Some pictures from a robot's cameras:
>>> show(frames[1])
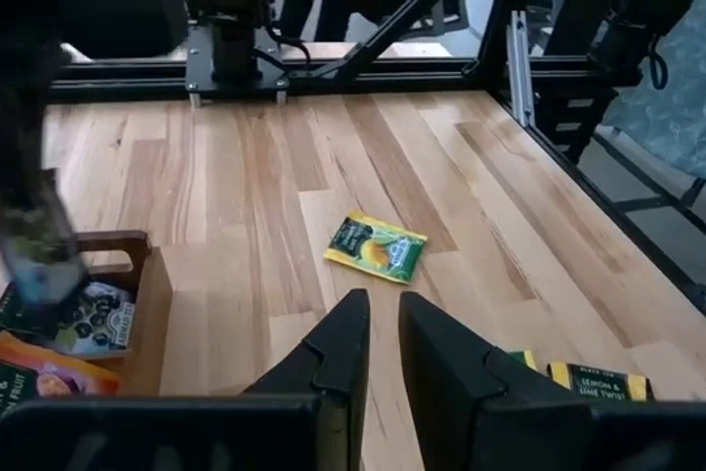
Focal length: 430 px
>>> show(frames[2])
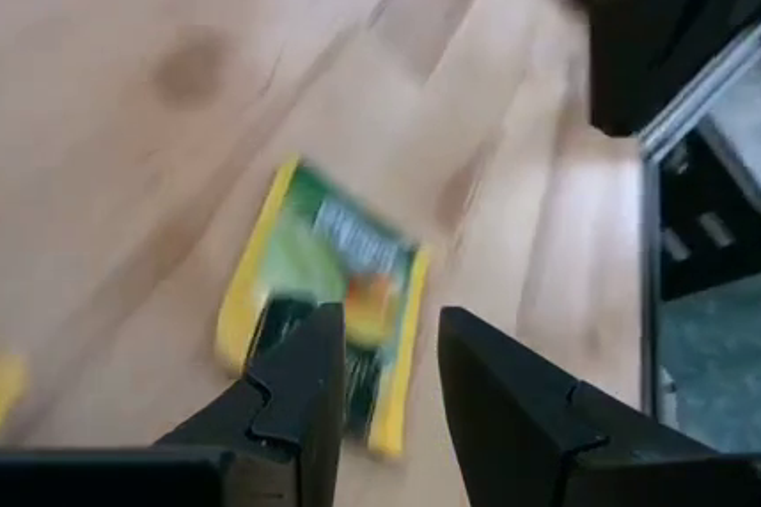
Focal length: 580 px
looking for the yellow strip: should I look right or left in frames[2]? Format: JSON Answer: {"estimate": "left"}
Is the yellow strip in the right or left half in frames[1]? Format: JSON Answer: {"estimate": "right"}
